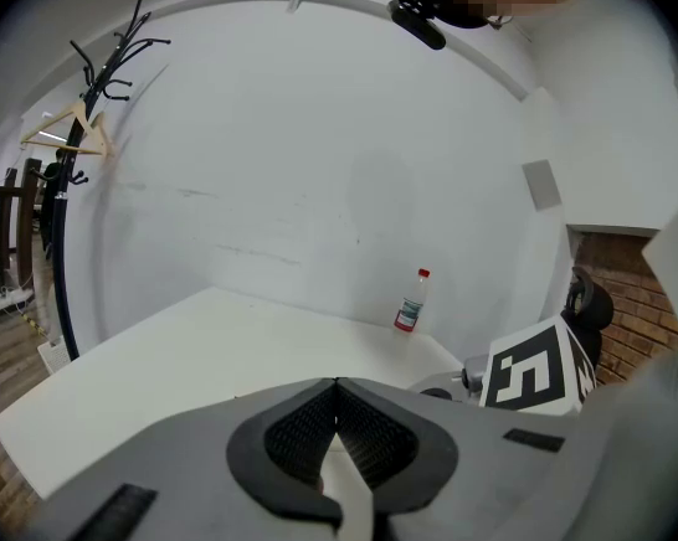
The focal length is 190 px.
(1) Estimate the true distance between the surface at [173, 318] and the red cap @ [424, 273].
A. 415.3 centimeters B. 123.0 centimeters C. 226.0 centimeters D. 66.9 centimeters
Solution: D.
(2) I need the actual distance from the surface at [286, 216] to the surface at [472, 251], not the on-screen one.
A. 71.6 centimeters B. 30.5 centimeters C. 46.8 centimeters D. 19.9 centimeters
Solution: A.
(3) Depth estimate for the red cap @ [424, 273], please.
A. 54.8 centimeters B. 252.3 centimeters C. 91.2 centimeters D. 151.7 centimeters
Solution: A.
